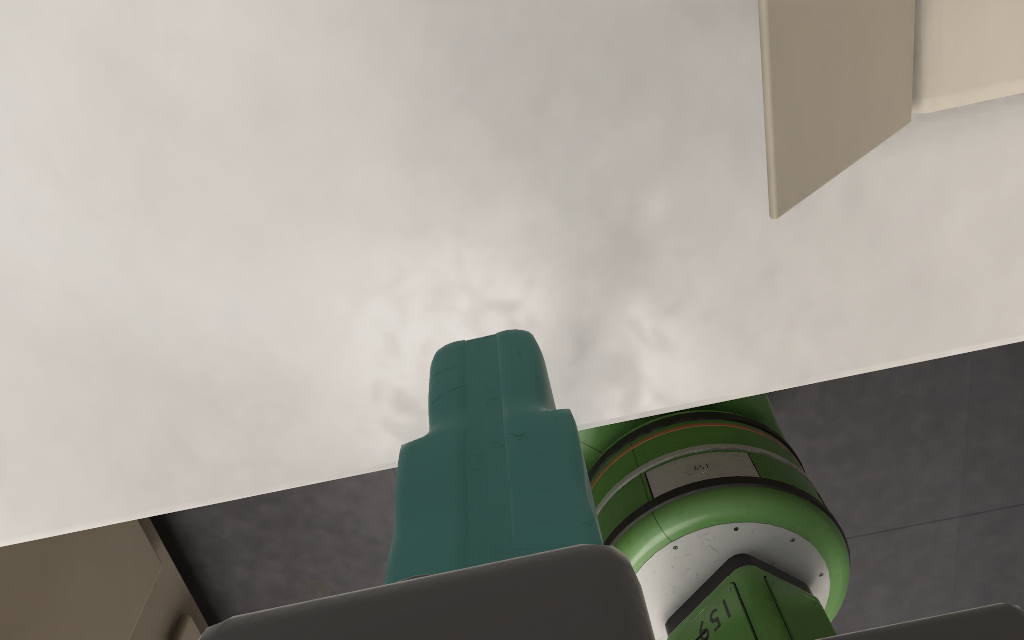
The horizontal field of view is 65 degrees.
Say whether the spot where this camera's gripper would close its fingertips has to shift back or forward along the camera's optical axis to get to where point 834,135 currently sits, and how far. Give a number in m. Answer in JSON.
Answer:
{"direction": "forward", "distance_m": 0.200}

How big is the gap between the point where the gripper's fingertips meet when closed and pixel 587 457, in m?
1.228

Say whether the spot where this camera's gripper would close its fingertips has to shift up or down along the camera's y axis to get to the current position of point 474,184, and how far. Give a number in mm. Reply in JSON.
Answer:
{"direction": "up", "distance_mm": 93}

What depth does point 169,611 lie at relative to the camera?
1543mm

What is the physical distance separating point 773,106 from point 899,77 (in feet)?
0.373

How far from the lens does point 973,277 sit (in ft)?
1.674

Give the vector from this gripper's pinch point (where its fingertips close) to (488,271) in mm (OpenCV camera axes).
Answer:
(-12, -44, 331)

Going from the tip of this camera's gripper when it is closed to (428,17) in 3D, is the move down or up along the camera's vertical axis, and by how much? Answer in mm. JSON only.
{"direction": "up", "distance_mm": 173}

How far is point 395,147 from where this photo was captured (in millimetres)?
450

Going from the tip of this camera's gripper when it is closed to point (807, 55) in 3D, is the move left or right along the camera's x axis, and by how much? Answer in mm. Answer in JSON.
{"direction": "right", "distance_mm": 123}

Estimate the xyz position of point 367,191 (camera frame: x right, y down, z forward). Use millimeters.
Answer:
(-83, -74, 461)

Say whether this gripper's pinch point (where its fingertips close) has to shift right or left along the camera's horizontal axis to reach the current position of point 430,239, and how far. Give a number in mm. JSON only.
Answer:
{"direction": "left", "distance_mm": 46}

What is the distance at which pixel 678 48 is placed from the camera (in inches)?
17.09

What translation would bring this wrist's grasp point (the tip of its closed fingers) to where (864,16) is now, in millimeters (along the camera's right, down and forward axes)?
(157, -148, 194)

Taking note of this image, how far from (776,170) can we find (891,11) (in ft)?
0.357

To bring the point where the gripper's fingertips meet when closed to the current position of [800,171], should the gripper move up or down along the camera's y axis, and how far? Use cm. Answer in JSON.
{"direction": "up", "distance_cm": 7.8}

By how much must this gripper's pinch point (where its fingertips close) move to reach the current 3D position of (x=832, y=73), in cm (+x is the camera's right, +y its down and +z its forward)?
(14.0, -12.0, 18.6)

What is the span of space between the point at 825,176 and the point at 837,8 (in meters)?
0.070

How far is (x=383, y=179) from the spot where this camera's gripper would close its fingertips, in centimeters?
32.3

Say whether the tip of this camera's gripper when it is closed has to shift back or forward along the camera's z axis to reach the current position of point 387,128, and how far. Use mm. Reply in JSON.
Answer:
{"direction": "forward", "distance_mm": 287}
